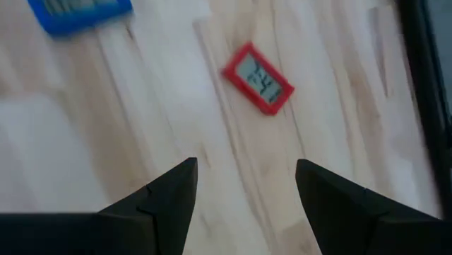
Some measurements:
Were this image turned on its side counterclockwise, would the blue clock located at (66, 16) be shown above or below the red clock located at (248, 71)?
Below

Which direction word would mislead someone about where the blue clock located at (66, 16) is relative to the red clock located at (248, 71), right or left?
Right

